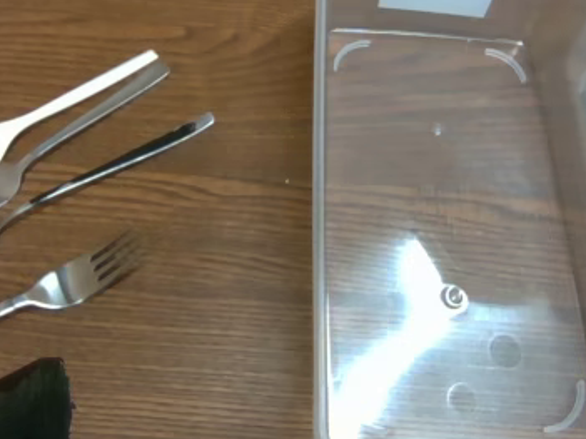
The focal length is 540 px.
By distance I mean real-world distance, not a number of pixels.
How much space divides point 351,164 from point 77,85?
0.631 ft

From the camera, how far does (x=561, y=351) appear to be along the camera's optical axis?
12.39 inches

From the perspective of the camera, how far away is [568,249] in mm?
340

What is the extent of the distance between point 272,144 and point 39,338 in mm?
178

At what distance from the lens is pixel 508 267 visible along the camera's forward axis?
1.096 ft

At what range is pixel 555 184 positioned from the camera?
1.175 ft

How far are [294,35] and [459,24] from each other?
4.90 inches

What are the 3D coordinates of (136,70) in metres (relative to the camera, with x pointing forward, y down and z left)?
(0.380, -0.103, 0.108)

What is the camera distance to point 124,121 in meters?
0.365

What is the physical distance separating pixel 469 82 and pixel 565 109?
0.071 meters

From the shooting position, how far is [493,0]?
14.57 inches

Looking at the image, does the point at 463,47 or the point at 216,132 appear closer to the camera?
the point at 216,132

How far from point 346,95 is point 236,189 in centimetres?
10.5

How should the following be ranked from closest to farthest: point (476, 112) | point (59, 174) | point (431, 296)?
point (431, 296), point (59, 174), point (476, 112)

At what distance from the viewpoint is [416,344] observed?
1.030 feet

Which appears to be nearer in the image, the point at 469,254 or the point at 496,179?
the point at 469,254

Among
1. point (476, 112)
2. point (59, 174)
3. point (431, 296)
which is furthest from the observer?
point (476, 112)

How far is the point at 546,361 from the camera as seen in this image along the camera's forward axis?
31.2 centimetres

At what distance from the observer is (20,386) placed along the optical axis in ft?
0.281

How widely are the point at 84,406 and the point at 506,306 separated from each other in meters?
0.245

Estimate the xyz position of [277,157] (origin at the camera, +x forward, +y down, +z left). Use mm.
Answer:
(359, -41, 9)

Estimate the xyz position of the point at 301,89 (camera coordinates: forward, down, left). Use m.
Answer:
(0.381, -0.092, -0.007)

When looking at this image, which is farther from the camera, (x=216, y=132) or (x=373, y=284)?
(x=216, y=132)
